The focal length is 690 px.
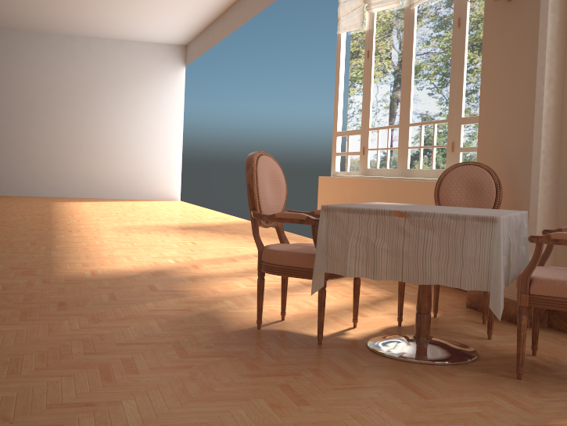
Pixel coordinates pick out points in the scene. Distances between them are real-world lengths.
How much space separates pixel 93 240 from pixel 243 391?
5.31m

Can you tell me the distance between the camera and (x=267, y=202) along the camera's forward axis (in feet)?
12.0

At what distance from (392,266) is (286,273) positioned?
61 centimetres

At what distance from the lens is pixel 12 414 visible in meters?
2.22

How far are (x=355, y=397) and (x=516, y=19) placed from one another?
2.63 meters

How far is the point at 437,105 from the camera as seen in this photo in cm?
592

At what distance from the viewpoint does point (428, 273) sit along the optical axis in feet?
9.66

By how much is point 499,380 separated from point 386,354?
50 centimetres

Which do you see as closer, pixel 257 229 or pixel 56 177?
pixel 257 229

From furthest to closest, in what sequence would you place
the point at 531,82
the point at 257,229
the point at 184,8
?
the point at 184,8
the point at 531,82
the point at 257,229

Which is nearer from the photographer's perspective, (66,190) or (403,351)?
(403,351)

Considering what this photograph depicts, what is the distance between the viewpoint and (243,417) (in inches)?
91.2

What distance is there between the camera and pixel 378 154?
6.94 m

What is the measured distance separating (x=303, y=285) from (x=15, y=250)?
286 cm

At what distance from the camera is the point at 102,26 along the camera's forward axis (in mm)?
15501

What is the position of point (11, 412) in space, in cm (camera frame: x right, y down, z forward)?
(-89, 65, 224)

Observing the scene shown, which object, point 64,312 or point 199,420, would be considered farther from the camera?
point 64,312

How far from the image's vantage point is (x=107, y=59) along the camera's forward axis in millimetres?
16996

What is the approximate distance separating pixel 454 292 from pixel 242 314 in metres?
1.89

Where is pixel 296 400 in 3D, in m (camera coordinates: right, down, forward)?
(0.04, 0.67, 2.53)

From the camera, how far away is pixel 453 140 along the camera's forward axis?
223 inches

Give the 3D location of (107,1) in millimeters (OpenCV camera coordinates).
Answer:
(-3414, -4093, 13182)

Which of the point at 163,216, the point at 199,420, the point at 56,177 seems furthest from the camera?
the point at 56,177
